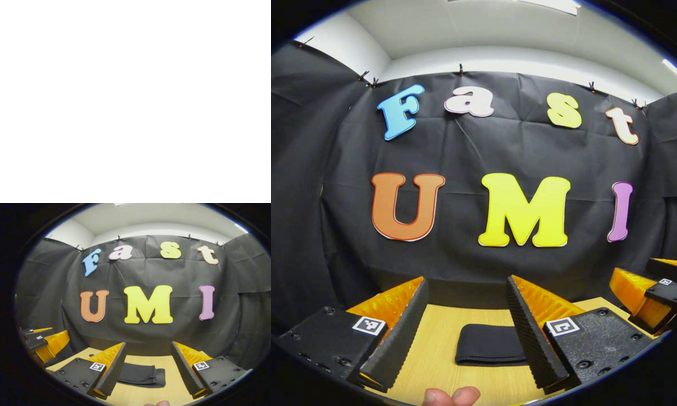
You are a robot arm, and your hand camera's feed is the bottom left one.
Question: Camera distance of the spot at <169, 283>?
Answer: About 17.9in from the camera.

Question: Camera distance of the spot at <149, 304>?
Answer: About 18.5in from the camera.

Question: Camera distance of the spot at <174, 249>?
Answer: About 17.8in from the camera.

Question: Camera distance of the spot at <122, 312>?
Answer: About 20.1in from the camera.

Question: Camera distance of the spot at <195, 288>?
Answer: About 16.6in from the camera.

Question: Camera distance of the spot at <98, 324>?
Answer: About 21.4in from the camera.

